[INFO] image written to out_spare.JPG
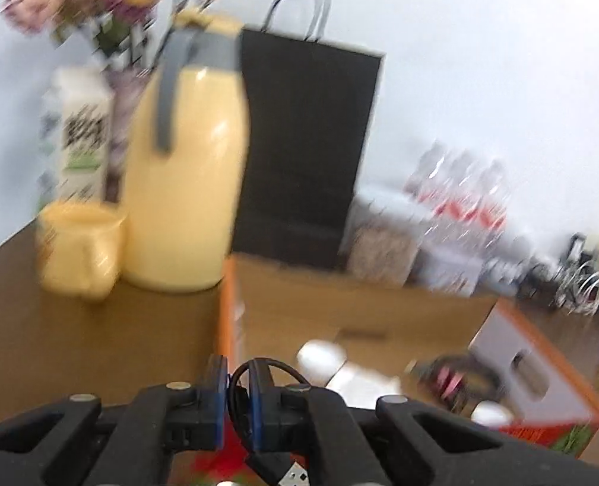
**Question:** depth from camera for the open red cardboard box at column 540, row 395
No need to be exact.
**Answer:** 386 millimeters

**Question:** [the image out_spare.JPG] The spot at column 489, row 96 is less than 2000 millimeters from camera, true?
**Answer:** Yes

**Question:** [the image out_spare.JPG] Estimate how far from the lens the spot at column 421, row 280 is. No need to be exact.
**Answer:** 683 millimeters

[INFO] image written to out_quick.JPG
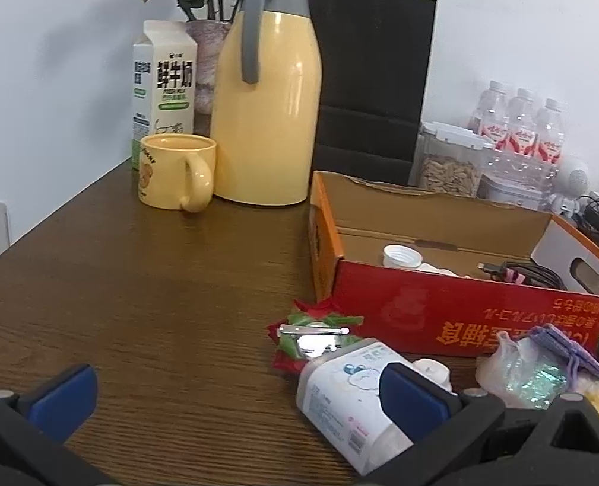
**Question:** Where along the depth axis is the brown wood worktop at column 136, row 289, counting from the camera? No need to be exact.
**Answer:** 347 millimeters

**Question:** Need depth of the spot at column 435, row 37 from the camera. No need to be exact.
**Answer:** 705 millimeters

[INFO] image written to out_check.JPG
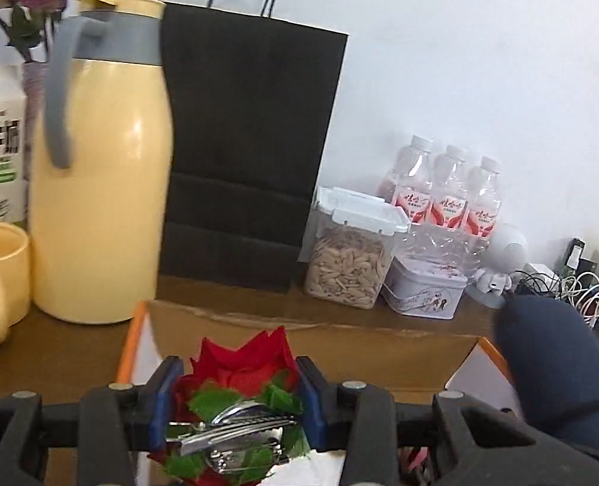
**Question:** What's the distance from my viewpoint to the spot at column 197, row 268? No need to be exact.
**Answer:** 539 millimeters

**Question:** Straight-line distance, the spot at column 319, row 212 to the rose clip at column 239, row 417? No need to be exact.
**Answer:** 419 millimeters

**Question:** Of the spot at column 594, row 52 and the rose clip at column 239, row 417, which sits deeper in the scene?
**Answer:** The spot at column 594, row 52

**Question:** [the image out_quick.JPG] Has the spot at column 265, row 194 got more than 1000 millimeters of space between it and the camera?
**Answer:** No

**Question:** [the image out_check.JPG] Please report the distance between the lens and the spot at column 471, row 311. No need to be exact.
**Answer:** 652 millimeters

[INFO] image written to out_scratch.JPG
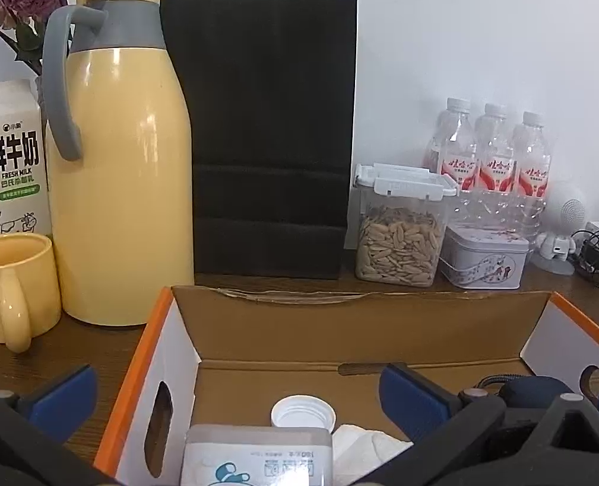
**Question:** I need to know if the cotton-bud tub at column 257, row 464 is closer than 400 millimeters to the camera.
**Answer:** Yes

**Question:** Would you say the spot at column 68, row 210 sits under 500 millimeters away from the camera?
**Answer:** Yes

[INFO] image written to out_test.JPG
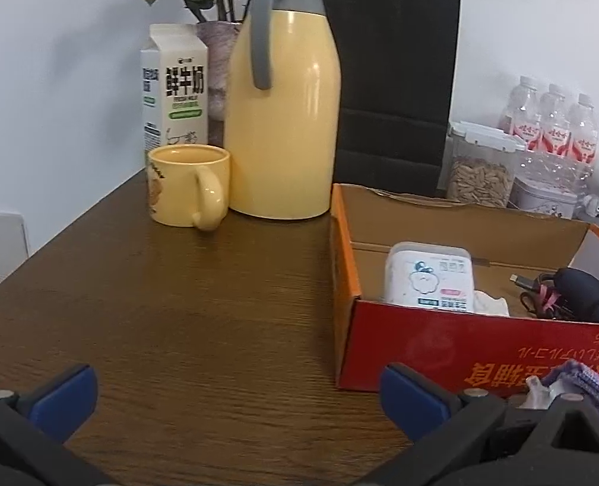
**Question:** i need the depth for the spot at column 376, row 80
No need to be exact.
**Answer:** 597 millimeters

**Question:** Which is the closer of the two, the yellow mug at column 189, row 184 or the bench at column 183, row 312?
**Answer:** The bench

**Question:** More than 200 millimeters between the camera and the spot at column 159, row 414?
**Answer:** Yes

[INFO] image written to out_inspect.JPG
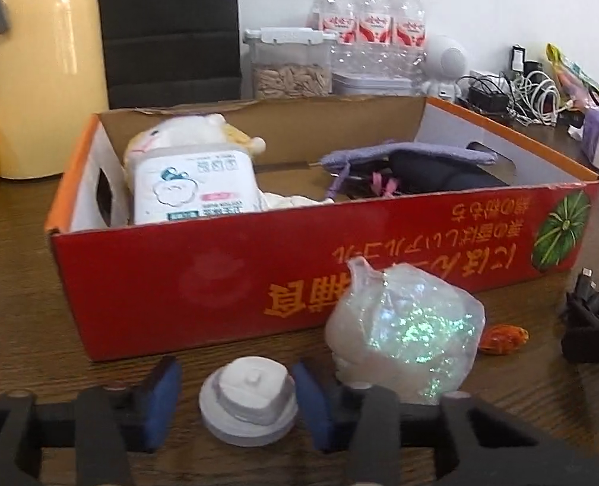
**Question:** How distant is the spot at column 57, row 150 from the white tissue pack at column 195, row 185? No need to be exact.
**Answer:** 261 millimeters

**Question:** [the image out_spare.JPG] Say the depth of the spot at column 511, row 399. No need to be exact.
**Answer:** 420 millimeters

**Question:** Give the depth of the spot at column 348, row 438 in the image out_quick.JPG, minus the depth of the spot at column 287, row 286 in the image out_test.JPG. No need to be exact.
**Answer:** -189 millimeters

